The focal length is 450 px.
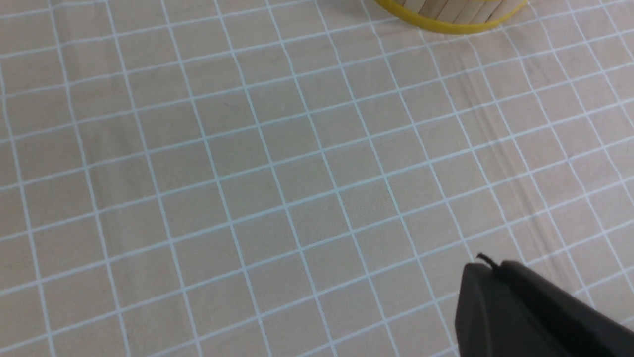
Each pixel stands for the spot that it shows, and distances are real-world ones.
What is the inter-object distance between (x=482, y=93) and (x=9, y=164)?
0.447 m

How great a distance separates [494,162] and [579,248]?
0.117 m

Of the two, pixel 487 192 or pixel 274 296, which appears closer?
pixel 274 296

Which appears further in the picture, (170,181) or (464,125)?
(464,125)

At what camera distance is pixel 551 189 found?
1.506 feet

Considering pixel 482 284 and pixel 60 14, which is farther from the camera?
pixel 60 14

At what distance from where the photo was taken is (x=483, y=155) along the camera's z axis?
17.91 inches

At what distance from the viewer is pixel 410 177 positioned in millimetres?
430

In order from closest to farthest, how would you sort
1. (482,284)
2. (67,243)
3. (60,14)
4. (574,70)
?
(482,284)
(67,243)
(60,14)
(574,70)

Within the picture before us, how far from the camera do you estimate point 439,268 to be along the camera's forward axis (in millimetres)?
405

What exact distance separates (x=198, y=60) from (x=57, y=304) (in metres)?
0.238

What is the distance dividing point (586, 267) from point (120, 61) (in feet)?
1.578

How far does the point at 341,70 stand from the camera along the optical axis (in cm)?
45.1

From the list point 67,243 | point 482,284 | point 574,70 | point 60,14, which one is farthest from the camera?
point 574,70

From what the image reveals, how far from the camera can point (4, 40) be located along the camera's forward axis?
390 mm

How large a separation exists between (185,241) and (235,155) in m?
0.087

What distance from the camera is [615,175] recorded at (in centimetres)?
48.2

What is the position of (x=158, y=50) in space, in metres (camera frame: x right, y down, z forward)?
(-0.150, -0.124, 0.417)

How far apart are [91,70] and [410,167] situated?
11.97 inches

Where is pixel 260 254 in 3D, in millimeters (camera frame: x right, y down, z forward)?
(-50, 59, 376)

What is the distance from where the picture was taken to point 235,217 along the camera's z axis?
1.252ft

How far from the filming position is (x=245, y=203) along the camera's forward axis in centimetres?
38.8

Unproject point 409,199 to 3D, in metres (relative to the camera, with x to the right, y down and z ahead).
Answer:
(0.085, 0.014, 0.422)
